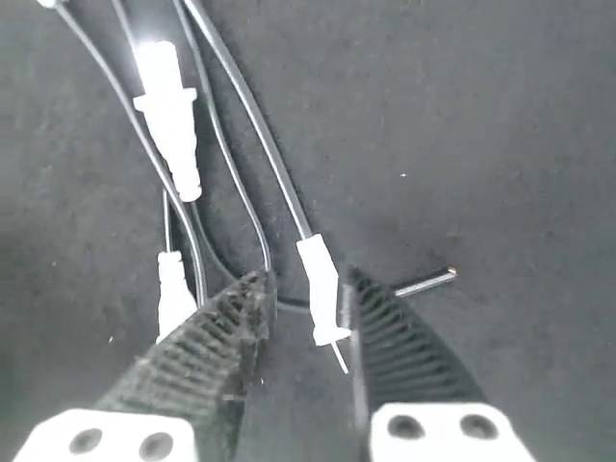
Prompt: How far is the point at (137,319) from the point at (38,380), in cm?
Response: The 3D distance between the point at (137,319) and the point at (38,380) comes to 5.0 centimeters.

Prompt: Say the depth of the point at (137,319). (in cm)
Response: Seen from the camera, the point at (137,319) lies at a depth of 17.5 centimeters.

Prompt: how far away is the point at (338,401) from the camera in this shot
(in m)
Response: Along the camera's viewing axis, the point at (338,401) is 0.187 meters out.

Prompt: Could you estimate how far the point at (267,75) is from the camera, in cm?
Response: The point at (267,75) has a depth from the camera of 15.5 centimeters.

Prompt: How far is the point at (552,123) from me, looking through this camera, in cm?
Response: Relative to the camera, the point at (552,123) sits at a depth of 16.2 centimeters.

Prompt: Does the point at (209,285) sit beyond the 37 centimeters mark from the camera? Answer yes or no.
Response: No

